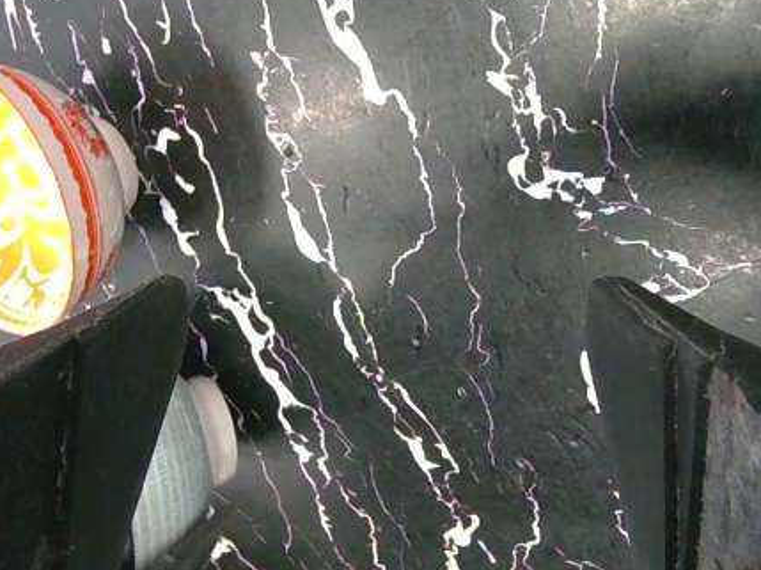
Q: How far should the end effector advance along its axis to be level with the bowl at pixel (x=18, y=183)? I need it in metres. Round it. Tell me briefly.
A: 0.13 m more.
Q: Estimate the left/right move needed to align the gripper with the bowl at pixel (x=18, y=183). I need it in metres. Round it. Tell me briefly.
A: Probably 0.18 m to the left.
